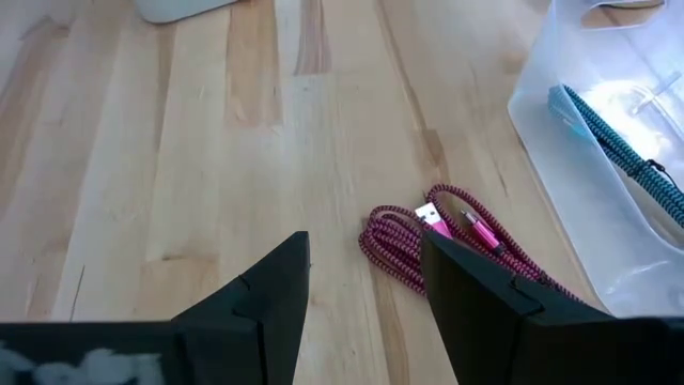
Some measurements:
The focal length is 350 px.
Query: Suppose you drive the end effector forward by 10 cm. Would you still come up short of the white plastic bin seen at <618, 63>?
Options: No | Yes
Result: Yes
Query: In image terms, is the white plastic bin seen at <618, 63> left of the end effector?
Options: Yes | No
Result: No
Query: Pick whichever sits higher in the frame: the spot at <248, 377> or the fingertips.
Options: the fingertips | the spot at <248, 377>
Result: the fingertips
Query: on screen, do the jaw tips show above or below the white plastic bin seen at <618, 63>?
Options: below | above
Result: below
